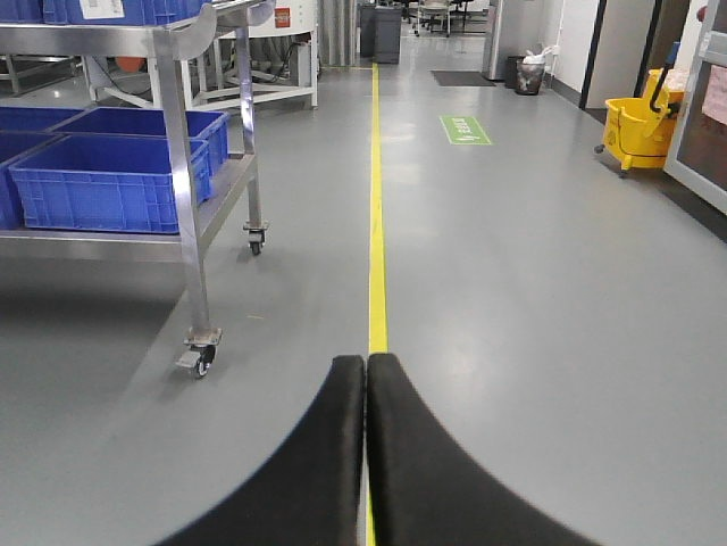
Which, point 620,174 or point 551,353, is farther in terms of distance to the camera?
point 620,174

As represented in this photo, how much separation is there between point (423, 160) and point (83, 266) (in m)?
1.98

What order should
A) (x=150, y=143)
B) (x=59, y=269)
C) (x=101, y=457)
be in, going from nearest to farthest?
(x=101, y=457) → (x=150, y=143) → (x=59, y=269)

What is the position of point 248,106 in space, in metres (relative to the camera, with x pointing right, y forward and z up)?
(-0.409, 2.001, 0.525)

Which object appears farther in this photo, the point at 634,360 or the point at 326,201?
the point at 326,201

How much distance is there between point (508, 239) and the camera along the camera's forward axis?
7.940 ft

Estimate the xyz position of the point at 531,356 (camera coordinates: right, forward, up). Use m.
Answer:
(0.500, 1.690, -0.305)

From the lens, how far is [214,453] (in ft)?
4.31

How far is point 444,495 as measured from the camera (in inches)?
2.67

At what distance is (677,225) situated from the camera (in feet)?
8.58

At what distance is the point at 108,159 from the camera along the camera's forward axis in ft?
5.61

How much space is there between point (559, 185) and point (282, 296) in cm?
178.9

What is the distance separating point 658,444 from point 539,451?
0.30 m

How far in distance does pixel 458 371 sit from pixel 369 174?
1.72m

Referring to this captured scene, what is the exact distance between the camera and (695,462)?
1344mm

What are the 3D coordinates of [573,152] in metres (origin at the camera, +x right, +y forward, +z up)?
(1.324, 3.583, 0.643)

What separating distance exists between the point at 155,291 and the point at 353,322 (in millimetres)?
708

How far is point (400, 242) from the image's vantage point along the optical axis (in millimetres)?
2363

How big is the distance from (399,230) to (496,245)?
1.380ft

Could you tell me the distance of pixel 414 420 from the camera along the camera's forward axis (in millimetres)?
88

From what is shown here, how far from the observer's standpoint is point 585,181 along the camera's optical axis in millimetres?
3114

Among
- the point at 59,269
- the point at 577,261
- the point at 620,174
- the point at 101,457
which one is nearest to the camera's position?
the point at 101,457
